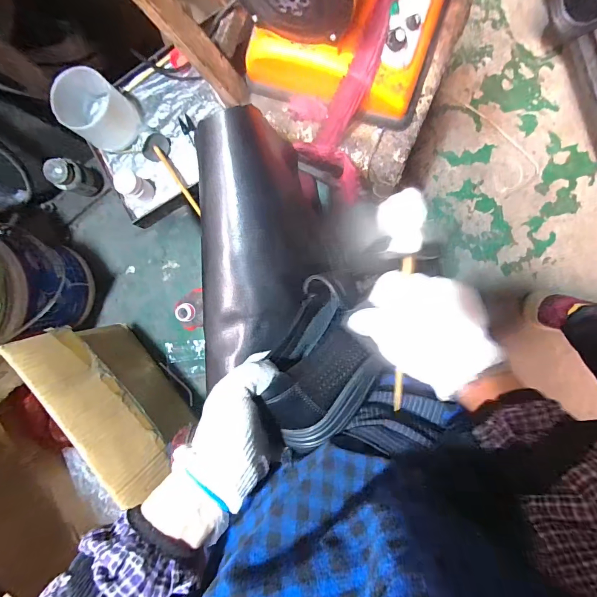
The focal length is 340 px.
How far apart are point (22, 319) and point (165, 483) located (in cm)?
58.2

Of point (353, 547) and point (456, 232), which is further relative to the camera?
point (456, 232)

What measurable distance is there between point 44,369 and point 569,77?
1.19 meters

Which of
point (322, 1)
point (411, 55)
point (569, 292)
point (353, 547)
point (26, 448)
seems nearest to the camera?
point (353, 547)

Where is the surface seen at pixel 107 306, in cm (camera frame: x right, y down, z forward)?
(-48.3, 2.1, 85.9)

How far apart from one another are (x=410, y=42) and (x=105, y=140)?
458mm

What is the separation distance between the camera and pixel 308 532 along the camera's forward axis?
0.22 m

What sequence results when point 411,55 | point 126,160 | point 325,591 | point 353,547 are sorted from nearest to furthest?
point 325,591 → point 353,547 → point 411,55 → point 126,160

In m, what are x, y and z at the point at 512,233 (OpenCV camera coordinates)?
(0.486, -0.147, 0.767)

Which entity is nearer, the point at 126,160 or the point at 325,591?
the point at 325,591

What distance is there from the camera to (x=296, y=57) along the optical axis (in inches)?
16.58

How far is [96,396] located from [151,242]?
0.40 meters

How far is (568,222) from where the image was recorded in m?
0.76

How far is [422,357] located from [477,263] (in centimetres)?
57.4

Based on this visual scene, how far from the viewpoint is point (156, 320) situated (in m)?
0.83

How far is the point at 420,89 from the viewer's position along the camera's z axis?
0.47 meters

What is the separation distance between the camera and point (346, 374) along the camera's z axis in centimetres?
32.7

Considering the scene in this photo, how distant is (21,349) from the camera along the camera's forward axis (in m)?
0.53

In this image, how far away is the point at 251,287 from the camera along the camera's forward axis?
35.9 cm

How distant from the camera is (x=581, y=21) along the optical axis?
2.011 feet

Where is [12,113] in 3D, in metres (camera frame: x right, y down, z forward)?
(-0.517, -0.335, 0.612)

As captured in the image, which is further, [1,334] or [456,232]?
[456,232]

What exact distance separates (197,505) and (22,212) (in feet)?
2.98
